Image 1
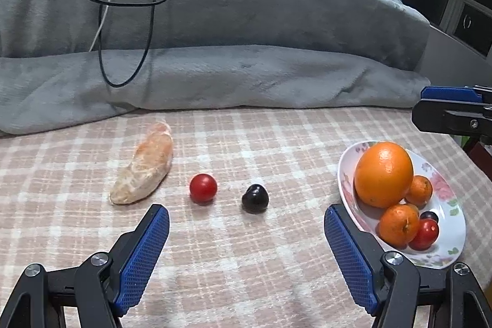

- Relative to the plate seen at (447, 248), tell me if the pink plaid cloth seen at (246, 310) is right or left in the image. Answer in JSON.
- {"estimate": "left"}
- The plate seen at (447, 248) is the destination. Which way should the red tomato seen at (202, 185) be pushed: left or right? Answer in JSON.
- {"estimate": "right"}
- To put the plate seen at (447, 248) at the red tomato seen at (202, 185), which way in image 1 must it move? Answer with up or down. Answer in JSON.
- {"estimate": "up"}
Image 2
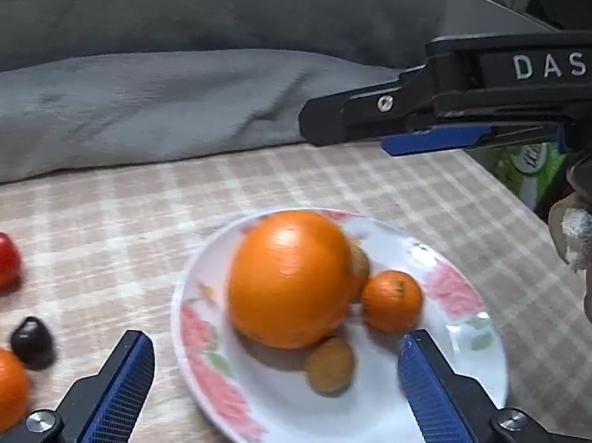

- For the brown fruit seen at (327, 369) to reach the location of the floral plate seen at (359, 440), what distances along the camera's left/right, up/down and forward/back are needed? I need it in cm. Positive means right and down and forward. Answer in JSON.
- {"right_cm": 1.4, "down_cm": 3.2, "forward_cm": -1.6}
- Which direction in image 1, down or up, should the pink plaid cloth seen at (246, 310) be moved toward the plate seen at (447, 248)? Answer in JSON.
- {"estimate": "up"}
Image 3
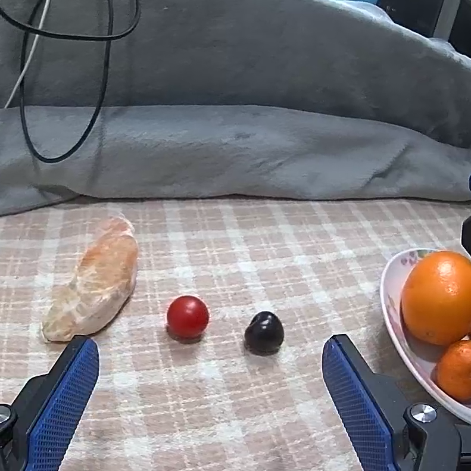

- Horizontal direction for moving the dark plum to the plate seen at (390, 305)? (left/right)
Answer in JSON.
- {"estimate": "right"}
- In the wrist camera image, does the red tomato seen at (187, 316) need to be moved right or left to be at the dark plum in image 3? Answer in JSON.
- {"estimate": "right"}
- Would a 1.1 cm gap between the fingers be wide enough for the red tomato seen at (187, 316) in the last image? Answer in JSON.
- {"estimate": false}
